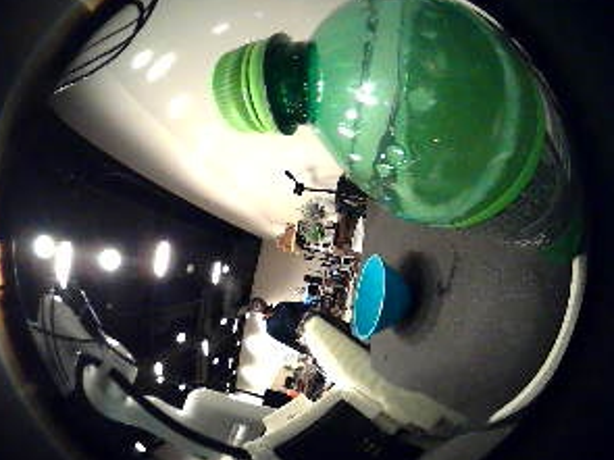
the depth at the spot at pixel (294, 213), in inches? Roughly 89.7in.
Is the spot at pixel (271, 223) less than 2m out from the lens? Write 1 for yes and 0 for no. 0
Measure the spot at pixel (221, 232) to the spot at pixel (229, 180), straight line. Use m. Roughly 3.270m in a straight line.
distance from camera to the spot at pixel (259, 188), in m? Close to 1.671m.
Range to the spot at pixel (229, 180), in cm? Somewhere near 158.8cm.
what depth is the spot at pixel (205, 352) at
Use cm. About 322.9cm.
